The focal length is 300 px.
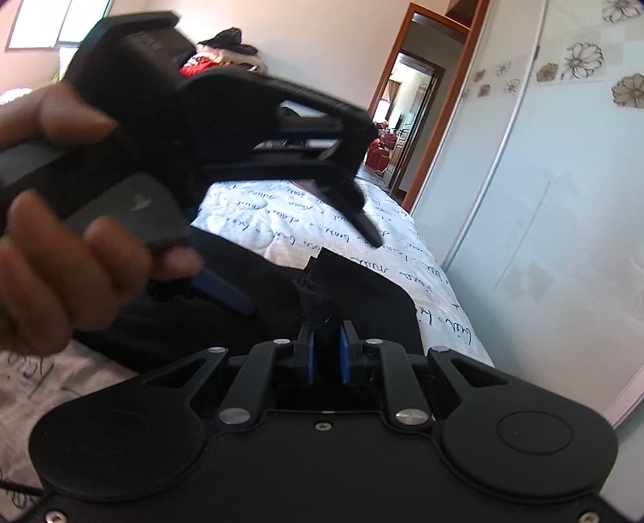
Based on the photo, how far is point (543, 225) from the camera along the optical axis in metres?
0.509

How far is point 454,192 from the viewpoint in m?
1.089

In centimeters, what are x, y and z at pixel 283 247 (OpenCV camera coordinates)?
(-4.1, -1.4, 30.4)

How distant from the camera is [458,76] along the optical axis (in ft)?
4.233

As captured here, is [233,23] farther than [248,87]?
Yes

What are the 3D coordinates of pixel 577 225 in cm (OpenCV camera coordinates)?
(47.1, -6.7, 40.5)

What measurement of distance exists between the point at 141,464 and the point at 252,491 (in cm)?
2.0

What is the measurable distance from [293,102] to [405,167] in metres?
4.294

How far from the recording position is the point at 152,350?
5.43 inches

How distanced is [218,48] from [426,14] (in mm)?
1849

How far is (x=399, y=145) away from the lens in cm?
420.7

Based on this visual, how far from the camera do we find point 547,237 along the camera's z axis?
48.8 cm

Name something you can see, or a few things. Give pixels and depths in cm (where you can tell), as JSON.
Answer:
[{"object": "pants", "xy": [322, 298]}, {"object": "wooden doorway", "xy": [411, 121], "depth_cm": 396.4}]

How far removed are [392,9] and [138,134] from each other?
2928 millimetres

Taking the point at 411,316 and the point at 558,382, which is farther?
the point at 558,382

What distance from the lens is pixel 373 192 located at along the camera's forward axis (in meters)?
0.693

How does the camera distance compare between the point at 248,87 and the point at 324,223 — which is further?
the point at 324,223

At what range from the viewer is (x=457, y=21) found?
6.096ft
